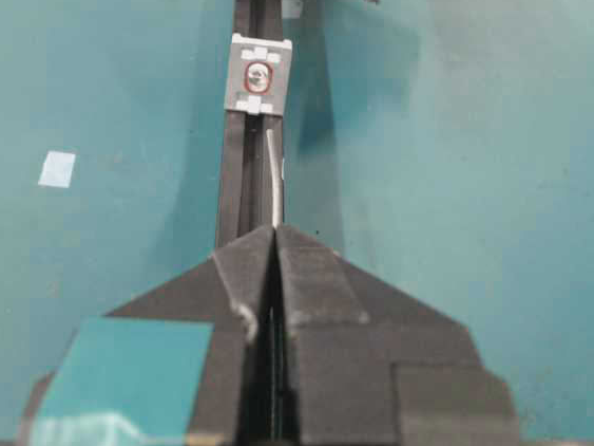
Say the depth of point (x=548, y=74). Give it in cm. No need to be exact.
35 cm
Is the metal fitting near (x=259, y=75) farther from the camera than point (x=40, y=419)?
Yes
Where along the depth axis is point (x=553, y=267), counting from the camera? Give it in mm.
258 mm
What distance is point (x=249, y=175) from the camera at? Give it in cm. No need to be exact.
22 cm
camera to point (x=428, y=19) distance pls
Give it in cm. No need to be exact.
36 cm
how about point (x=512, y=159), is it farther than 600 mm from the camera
No
